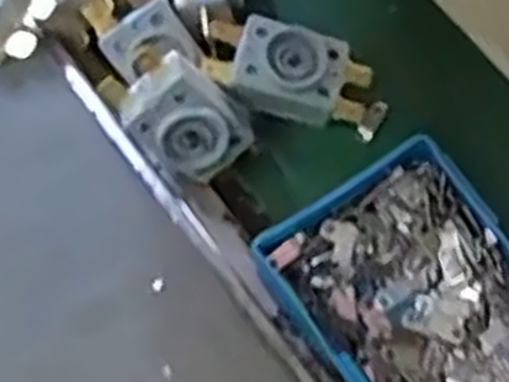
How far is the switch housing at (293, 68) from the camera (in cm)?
33.0
